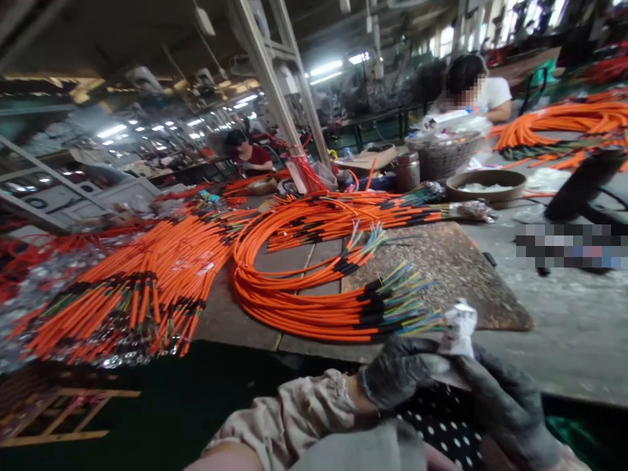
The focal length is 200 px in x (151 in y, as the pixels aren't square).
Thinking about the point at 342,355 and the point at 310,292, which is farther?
the point at 310,292

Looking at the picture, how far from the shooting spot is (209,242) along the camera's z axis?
0.854m

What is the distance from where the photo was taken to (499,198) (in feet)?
2.225

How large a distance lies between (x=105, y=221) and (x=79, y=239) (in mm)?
310

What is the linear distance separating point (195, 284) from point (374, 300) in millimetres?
624

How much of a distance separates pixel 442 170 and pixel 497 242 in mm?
422

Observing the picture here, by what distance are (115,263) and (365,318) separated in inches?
32.41

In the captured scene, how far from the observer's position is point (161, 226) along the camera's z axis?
83.8cm

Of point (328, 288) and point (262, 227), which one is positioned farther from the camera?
point (262, 227)

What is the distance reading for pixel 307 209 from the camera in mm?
840

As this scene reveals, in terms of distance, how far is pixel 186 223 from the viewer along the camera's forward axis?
33.94 inches

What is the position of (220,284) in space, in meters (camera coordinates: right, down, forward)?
(-0.355, 0.249, 0.777)

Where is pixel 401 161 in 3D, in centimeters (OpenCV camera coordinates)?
(31.7, -35.4, 74.4)

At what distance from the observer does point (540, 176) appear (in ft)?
2.355

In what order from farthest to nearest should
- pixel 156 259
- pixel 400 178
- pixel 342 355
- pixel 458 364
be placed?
1. pixel 400 178
2. pixel 156 259
3. pixel 342 355
4. pixel 458 364

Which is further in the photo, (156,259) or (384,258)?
(156,259)

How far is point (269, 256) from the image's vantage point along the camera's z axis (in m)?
1.151

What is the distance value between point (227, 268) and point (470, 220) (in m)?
0.901

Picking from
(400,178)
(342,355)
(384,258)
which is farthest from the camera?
(400,178)

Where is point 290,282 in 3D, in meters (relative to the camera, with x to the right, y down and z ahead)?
(-0.074, 0.194, 0.637)

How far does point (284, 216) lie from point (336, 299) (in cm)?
51.1

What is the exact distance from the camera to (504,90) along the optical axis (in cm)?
123.1

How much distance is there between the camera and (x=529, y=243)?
643 millimetres
